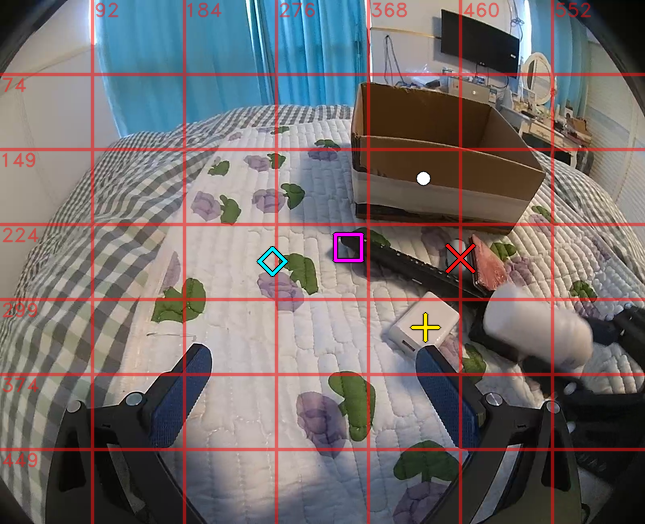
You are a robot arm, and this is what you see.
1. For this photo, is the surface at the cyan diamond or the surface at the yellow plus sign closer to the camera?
the surface at the yellow plus sign
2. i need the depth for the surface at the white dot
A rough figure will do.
approx. 21 centimeters
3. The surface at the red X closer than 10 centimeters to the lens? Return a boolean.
false
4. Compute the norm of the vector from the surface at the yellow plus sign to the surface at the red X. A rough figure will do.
approx. 9 centimeters
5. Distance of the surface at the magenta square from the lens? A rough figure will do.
approx. 23 centimeters
